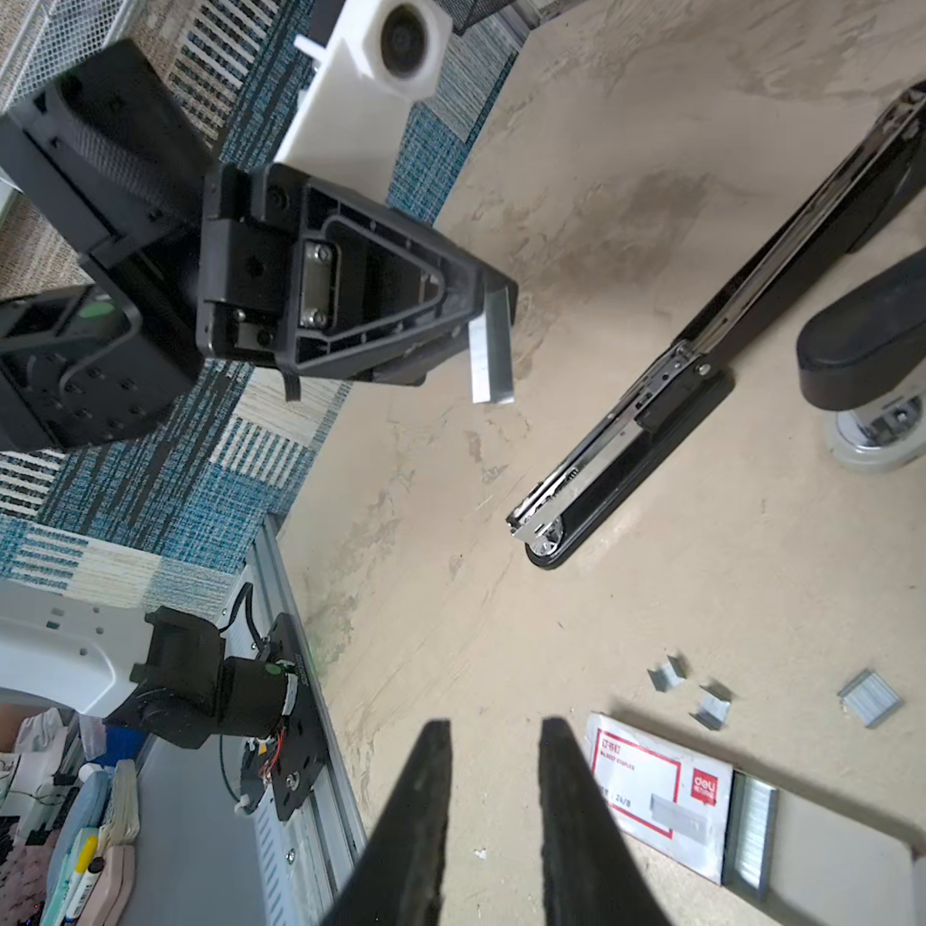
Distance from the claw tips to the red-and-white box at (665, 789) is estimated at 163 mm.
